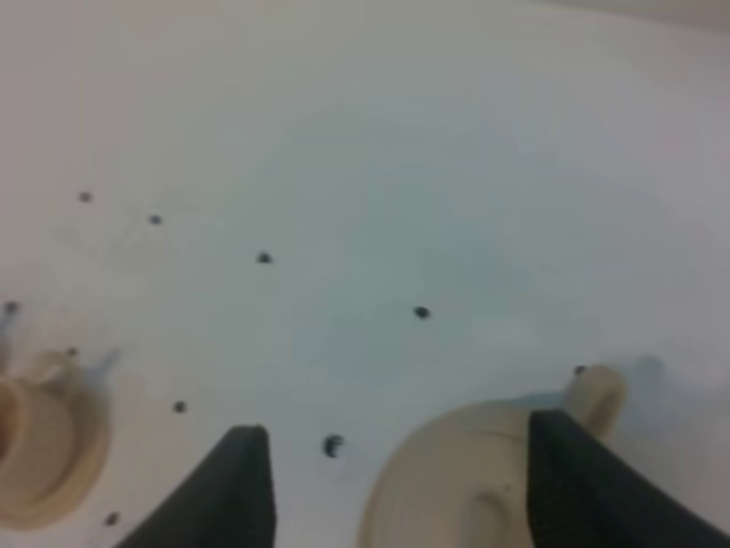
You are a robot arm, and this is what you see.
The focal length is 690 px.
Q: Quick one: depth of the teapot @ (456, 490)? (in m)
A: 0.215
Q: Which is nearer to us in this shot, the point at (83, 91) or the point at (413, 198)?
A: point at (413, 198)
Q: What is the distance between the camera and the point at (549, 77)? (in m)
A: 0.361
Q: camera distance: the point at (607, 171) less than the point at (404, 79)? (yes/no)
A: yes
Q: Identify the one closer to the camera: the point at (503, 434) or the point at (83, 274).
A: point at (503, 434)
